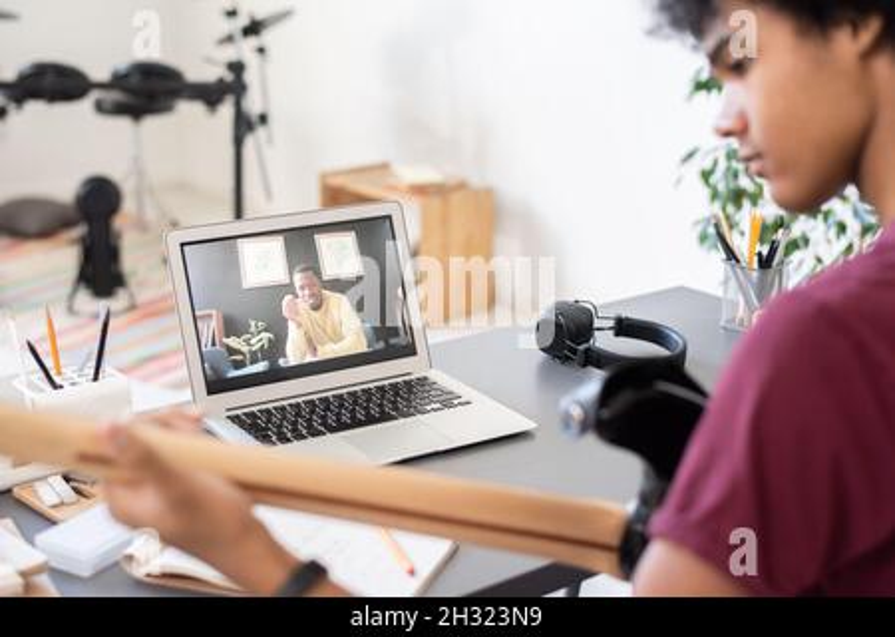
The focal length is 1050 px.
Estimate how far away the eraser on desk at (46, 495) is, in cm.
112.2
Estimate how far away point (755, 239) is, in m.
1.642
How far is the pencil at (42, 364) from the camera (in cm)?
125.9
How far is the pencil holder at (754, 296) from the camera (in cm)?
163.1
